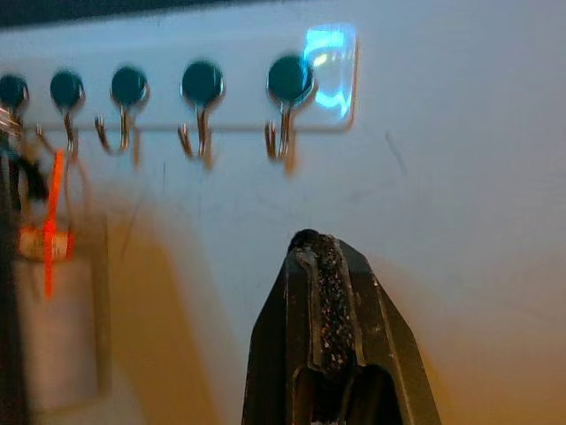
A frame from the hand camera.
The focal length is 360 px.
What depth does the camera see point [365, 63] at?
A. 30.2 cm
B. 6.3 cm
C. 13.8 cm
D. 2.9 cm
C. 13.8 cm
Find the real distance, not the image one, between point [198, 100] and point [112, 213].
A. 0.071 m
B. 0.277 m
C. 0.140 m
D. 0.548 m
A. 0.071 m
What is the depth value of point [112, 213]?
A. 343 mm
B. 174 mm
B. 174 mm
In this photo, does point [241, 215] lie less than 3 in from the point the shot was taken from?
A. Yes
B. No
B. No
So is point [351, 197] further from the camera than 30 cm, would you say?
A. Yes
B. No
B. No
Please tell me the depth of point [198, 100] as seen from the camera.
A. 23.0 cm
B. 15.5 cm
B. 15.5 cm
